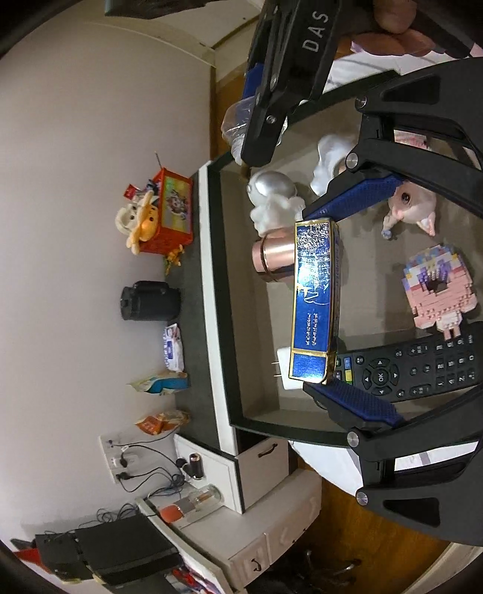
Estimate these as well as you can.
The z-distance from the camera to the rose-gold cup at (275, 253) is 179 millimeters.
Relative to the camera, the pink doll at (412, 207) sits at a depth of 113 millimeters.
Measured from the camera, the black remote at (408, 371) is 121 millimeters away.
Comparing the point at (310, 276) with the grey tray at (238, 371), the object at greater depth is the grey tray at (238, 371).
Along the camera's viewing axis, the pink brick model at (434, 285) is 113 millimeters out.
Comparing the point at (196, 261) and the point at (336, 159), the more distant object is the point at (196, 261).
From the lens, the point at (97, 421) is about 674 millimeters away.
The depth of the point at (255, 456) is 738 millimeters.
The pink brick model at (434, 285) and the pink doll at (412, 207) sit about 54 millimeters from each other.
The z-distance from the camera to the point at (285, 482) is 823 millimeters.
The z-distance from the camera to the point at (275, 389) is 221 millimeters.
